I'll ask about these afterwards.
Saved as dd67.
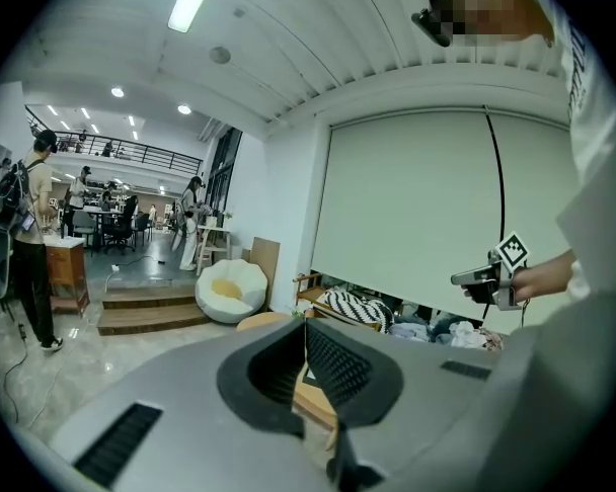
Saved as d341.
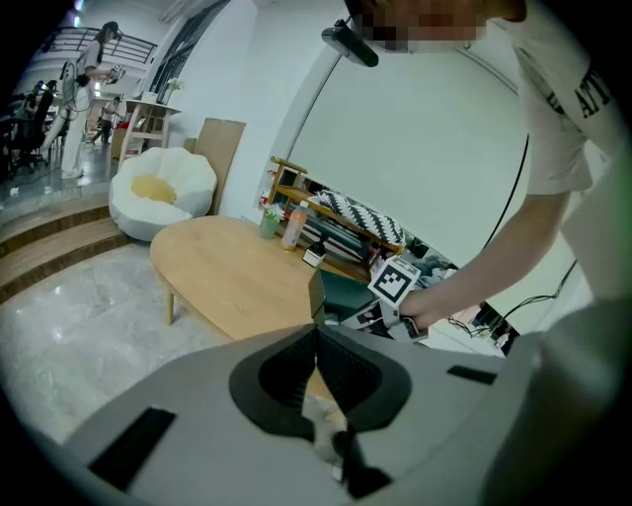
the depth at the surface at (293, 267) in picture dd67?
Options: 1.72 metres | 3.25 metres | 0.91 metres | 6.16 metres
1.72 metres
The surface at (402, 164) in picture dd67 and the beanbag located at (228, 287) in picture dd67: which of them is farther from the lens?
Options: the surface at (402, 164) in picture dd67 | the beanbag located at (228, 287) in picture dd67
the beanbag located at (228, 287) in picture dd67
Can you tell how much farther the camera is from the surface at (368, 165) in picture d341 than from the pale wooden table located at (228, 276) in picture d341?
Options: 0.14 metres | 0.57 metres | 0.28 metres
0.57 metres
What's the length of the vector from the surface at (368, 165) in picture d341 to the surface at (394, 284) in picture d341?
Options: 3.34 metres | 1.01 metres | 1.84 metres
1.01 metres
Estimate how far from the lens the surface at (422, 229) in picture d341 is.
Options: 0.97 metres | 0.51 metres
0.97 metres
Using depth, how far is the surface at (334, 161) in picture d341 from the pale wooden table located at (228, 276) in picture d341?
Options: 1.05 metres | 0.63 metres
1.05 metres
